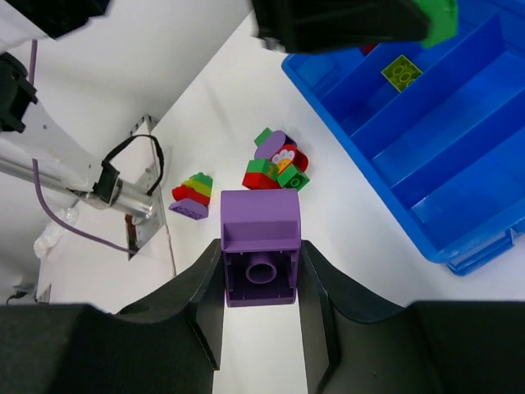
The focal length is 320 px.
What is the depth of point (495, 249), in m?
0.279
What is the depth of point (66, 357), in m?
0.033
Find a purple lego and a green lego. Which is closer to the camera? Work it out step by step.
Purple lego: at (259, 219), depth: about 12.5 cm
Green lego: at (402, 71), depth: about 38.8 cm
Depths: 12.5 < 38.8
Closer to the camera: purple lego
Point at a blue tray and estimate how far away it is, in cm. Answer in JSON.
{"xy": [438, 189], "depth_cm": 33.4}
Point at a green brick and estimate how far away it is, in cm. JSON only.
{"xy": [292, 178], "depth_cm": 44.9}
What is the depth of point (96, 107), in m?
0.886
